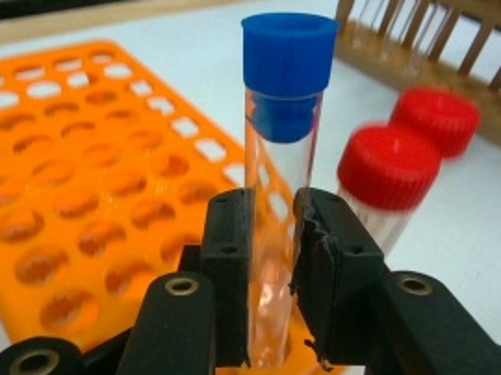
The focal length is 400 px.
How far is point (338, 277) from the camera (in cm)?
7.4
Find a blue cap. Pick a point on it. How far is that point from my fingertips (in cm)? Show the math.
Where the fingertips would meet: pixel (270, 237), depth ~ 11.4 cm
Blue cap: pixel (288, 38), depth ~ 5.6 cm
Forward = object depth - fingertip depth = 5.6 - 11.4 = -5.8 cm
Right of the fingertips ~ -0.2 cm
Down from the fingertips ~ -3.2 cm
Distance = sqrt(forward**2 + right**2 + down**2) = sqrt((-5.8)**2 + (-0.2)**2 + (-3.2)**2) = 6.6 cm
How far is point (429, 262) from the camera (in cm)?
22.6
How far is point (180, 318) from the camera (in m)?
0.064
